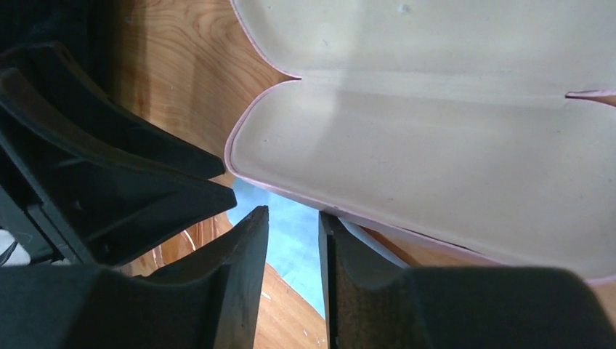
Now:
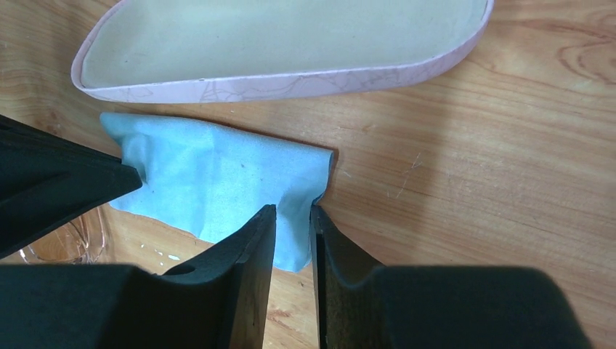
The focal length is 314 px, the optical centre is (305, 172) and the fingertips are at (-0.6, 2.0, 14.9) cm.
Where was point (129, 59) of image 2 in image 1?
[268, 139]
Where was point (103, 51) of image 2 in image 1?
[249, 131]
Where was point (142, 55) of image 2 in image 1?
[278, 136]
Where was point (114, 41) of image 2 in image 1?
[258, 121]
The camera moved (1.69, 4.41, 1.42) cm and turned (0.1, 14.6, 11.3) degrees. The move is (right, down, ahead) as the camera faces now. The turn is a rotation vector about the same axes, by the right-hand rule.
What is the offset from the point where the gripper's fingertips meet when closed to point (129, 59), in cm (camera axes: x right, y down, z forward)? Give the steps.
Same point in image 1: (268, 139)
Lens distortion: small
Corrected for the turn = (268, 139) rotated by (-0.1, -14.6, -11.3) degrees = (177, 154)
Disparity in y = 154 - 59 = 95 px
Pixels from centre = 154 - 172 = -18 px
Depth = (focal length * move down - pixels from centre * move ahead) / disparity = (314 * 4.41 - (-18) * 1.42) / 95 = (1384.74 - (-25.56)) / 95 = 1410.3 / 95 = 14.8 cm
Right of the camera = (x - centre x) * depth / focal length = (129 - 305) * 14.8 / 314 = -8.3 cm
Down from the camera = (y - centre y) * depth / focal length = (59 - 172) * 14.8 / 314 = -5.3 cm
Offset = (right, down, depth) - fingertips = (-8.3, -5.3, 14.8) - (-0.6, 2.0, 14.9) = (-7.7, -7.3, -0.1) cm
Between the fingers? no
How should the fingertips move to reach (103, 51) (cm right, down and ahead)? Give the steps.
Same point in image 1: (249, 131)
Lens distortion: small
Corrected for the turn = (249, 131) rotated by (-0.1, -14.6, -11.3) degrees = (153, 149)
Disparity in y = 149 - 51 = 98 px
Pixels from centre = 149 - 172 = -23 px
Depth = (focal length * move down - pixels from centre * move ahead) / disparity = (314 * 4.41 - (-23) * 1.42) / 98 = (1384.74 - (-32.66)) / 98 = 1417.4 / 98 = 14.5 cm
Right of the camera = (x - centre x) * depth / focal length = (103 - 305) * 14.5 / 314 = -9.3 cm
Down from the camera = (y - centre y) * depth / focal length = (51 - 172) * 14.5 / 314 = -5.6 cm
Offset = (right, down, depth) - fingertips = (-9.3, -5.6, 14.5) - (-0.6, 2.0, 14.9) = (-8.7, -7.6, -0.4) cm
Between the fingers? no
